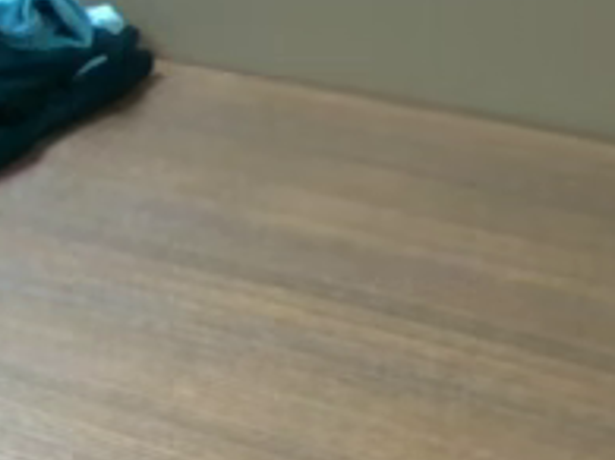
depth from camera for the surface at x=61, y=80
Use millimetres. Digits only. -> 638
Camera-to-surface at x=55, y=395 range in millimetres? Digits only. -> 418
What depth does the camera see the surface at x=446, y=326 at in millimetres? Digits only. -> 452
